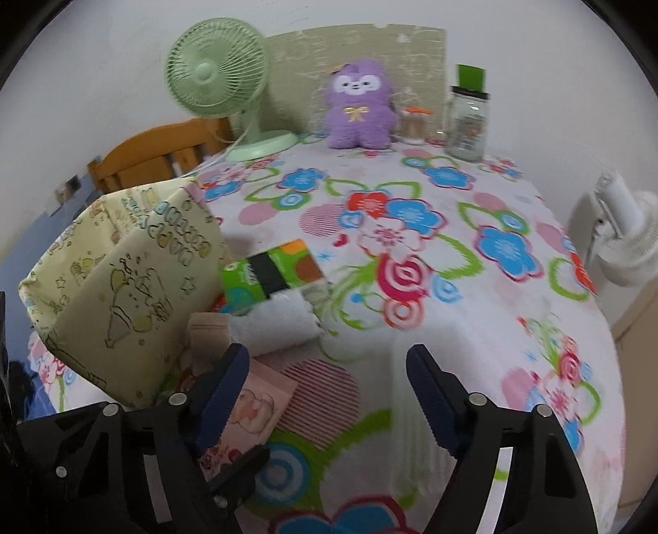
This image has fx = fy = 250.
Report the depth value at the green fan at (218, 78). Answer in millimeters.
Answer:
301 millimeters.
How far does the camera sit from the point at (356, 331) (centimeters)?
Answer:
17.1 centimeters.
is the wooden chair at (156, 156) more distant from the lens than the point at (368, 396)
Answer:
Yes.
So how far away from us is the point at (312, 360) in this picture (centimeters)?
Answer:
15.9 centimeters.
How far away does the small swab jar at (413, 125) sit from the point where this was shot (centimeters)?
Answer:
41.5 centimeters.
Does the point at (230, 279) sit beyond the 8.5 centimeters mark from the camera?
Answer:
Yes.
